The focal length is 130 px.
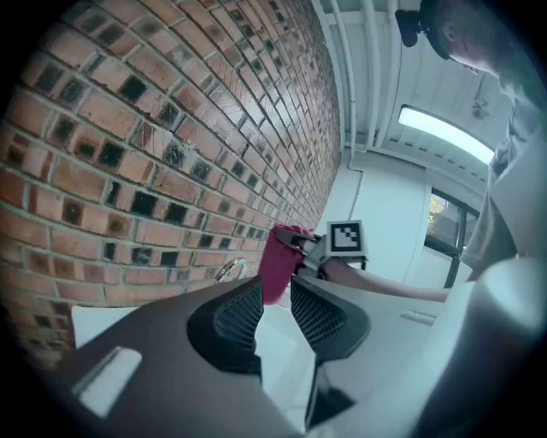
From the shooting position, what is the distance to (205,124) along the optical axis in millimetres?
236

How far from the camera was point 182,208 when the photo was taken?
26.7 centimetres

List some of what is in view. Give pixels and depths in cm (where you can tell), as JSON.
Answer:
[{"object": "curved faucet", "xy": [230, 269], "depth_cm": 35.2}, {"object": "cloth", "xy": [276, 261]}]

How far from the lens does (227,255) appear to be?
45.4 centimetres

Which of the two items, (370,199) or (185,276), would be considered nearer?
(185,276)

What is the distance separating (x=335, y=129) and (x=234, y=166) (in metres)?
1.269

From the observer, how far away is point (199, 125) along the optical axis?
226 mm

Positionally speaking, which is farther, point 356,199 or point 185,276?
point 356,199

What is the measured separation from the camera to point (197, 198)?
0.294 metres

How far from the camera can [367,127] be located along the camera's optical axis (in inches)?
54.27

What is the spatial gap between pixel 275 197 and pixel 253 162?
22.2 cm

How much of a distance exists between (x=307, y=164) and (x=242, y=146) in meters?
0.538

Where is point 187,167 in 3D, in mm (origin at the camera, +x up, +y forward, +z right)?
(112, 245, -193)

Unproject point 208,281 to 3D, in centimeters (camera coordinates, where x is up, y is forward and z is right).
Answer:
(-23.0, 40.9, -23.6)

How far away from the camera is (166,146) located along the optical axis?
191mm

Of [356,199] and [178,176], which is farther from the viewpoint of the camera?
[356,199]

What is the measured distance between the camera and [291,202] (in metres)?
0.763

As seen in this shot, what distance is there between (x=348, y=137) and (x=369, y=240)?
1518 mm
